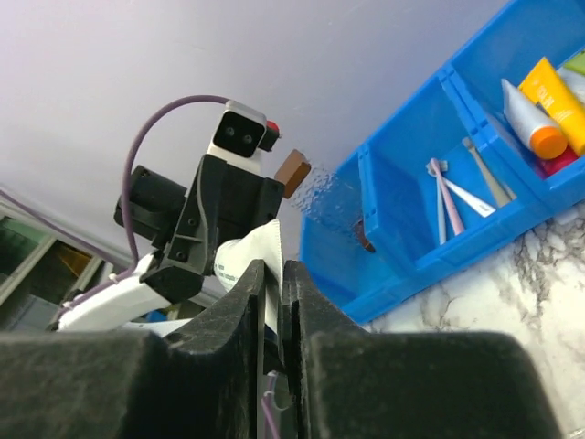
What's the distance from my viewpoint to the point at x=220, y=39? Round it. Don't use digits.
Fifty-seven centimetres.

What's the distance from my viewpoint to the point at x=413, y=172? Round it. Don't use digits.
Fifty-eight centimetres.

What's the distance from my viewpoint to the point at x=38, y=191? Round it. Don't use digits.
Seventy-four centimetres.

What's the distance from my viewpoint to the point at x=232, y=385? Round it. Don't use digits.
Five centimetres.

